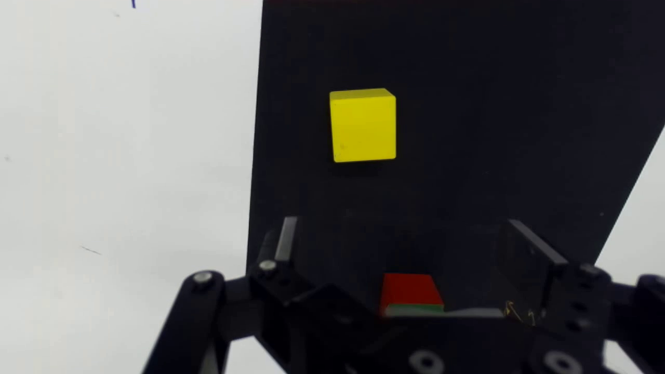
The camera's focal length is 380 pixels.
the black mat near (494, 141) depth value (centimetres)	35.0
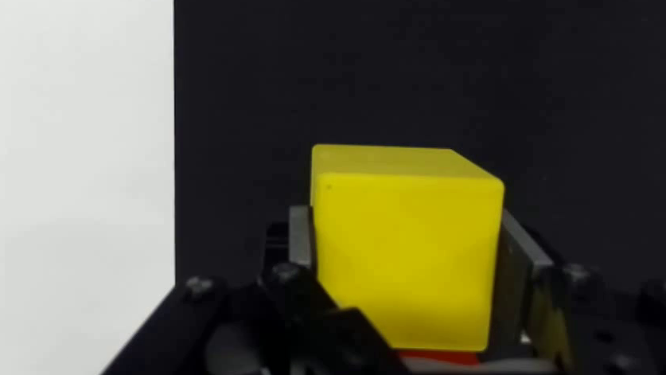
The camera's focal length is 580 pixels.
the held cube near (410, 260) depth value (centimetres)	16.3
